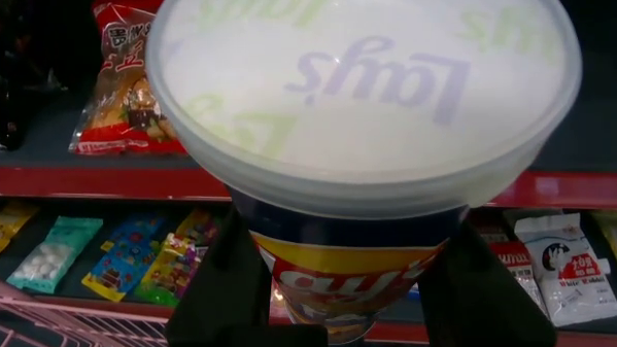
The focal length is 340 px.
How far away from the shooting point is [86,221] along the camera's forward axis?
2.947ft

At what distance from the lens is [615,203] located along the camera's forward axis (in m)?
0.337

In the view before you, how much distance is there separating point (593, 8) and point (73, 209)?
1.254 metres

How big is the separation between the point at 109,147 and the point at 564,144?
0.568 meters

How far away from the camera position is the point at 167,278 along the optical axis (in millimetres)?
763

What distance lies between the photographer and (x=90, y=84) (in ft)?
2.014

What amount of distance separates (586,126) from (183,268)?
2.589ft

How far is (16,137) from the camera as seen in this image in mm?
511

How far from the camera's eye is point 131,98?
0.445 metres

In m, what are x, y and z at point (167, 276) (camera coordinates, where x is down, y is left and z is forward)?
(0.240, 0.326, 0.766)

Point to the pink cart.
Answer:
(46,330)

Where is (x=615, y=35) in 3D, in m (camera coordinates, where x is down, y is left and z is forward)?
(-0.221, -0.491, 0.524)

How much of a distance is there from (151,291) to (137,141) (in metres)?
0.453

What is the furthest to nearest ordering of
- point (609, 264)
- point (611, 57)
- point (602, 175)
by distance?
1. point (609, 264)
2. point (611, 57)
3. point (602, 175)

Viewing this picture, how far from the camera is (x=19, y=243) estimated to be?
0.892 meters

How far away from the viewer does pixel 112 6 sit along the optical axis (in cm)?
50.1

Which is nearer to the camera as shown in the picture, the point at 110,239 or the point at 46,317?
the point at 46,317

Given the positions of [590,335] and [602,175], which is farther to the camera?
[590,335]
